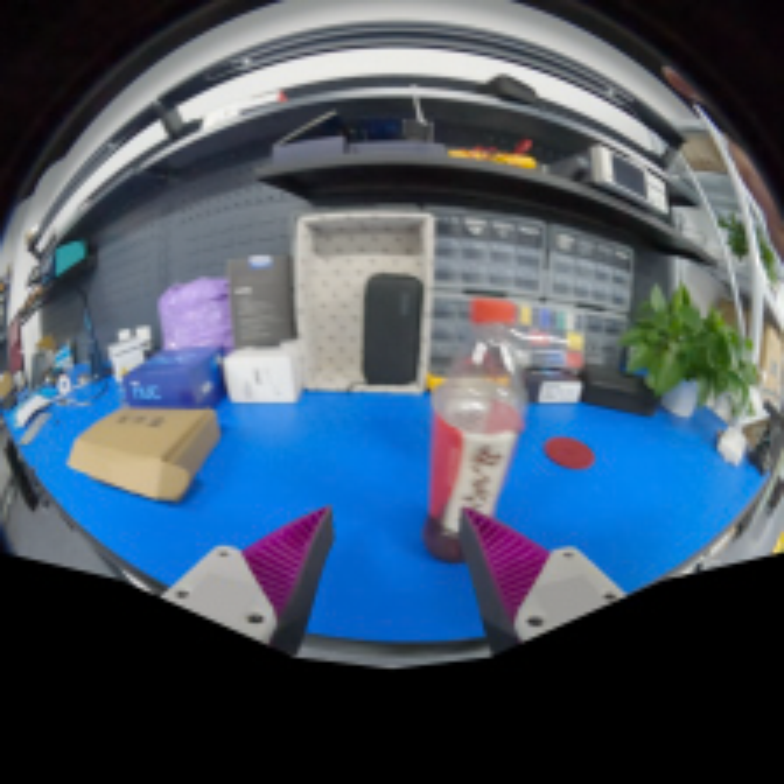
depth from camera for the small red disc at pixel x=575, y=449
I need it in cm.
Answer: 41.6 centimetres
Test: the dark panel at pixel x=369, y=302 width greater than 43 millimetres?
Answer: yes
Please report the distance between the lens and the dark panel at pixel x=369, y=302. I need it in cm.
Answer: 54.4 centimetres
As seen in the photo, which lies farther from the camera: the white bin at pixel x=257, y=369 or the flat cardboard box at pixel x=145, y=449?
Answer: the white bin
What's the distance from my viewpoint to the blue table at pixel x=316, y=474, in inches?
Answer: 14.8 inches
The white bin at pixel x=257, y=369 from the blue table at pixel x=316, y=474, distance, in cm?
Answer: 27.1 centimetres
